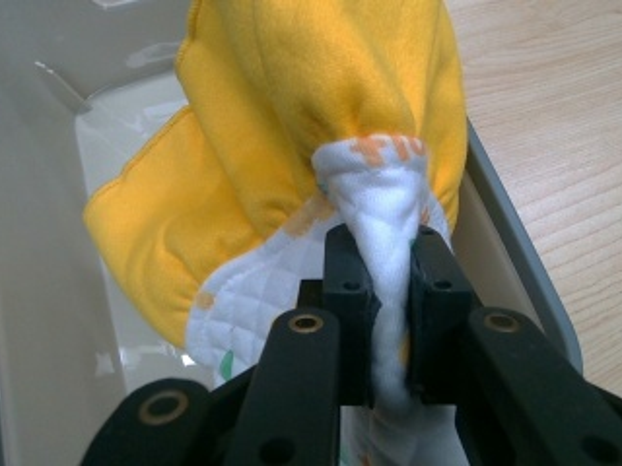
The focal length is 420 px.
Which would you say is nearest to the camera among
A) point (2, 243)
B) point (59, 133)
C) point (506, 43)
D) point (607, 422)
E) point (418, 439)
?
point (607, 422)

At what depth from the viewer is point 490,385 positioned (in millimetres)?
61

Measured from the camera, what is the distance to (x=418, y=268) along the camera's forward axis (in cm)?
8.3

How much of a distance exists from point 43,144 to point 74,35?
6.1 cm

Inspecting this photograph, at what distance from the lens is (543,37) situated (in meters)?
0.273

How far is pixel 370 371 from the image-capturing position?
0.281 feet

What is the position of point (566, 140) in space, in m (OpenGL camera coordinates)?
(0.158, 0.057, -0.250)

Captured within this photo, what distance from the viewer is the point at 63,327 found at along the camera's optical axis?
192 millimetres

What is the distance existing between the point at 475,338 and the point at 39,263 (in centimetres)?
19.2

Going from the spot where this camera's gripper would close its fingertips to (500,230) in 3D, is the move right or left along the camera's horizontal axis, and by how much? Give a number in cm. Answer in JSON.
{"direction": "right", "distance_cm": 5.4}

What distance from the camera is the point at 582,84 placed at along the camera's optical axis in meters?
0.260

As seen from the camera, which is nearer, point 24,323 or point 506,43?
point 24,323

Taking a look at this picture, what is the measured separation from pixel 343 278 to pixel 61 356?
0.158m

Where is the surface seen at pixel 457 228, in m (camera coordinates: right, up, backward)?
(0.065, 0.002, -0.184)

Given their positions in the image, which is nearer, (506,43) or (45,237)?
(45,237)

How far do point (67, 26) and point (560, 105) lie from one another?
28.9 cm

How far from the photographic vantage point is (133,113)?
268mm

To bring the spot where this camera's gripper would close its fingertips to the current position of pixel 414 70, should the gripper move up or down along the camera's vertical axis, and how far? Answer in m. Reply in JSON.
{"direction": "up", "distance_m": 0.046}

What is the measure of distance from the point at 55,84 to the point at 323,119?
0.222 meters

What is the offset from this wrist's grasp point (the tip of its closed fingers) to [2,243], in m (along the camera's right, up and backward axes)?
(-0.139, 0.003, -0.062)

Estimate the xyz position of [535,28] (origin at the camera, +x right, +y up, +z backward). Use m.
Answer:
(0.152, 0.139, -0.276)

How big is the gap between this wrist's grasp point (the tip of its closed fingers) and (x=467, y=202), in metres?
0.076

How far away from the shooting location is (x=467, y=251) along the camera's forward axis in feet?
0.592

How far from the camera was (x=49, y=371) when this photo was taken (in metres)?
0.174

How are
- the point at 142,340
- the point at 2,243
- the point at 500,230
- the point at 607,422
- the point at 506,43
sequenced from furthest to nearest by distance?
the point at 506,43 > the point at 142,340 > the point at 2,243 > the point at 500,230 > the point at 607,422

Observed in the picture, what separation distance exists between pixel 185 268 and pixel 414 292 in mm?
105

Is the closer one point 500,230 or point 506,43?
point 500,230
